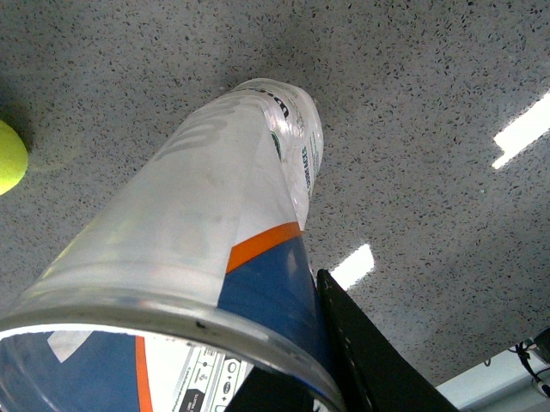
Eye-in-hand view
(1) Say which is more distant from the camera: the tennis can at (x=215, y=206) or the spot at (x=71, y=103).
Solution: The spot at (x=71, y=103).
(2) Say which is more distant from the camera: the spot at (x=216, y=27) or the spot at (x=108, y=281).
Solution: The spot at (x=216, y=27).
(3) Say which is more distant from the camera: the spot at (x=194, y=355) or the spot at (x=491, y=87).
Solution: The spot at (x=491, y=87).
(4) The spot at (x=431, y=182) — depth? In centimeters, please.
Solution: Approx. 24.8 cm.
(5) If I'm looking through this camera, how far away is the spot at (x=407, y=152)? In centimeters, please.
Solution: Approx. 24.3 cm.
